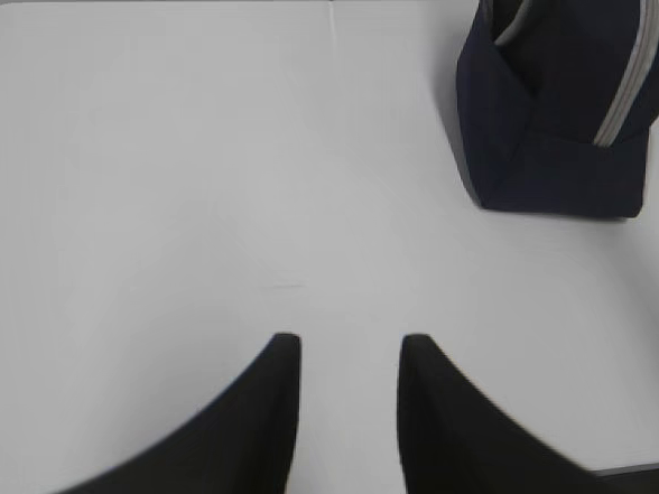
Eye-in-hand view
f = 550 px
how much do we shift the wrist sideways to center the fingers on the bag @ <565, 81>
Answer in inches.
5.8 inches right

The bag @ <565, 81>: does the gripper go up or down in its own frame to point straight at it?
up

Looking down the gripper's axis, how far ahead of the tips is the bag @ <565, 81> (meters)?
0.299 meters

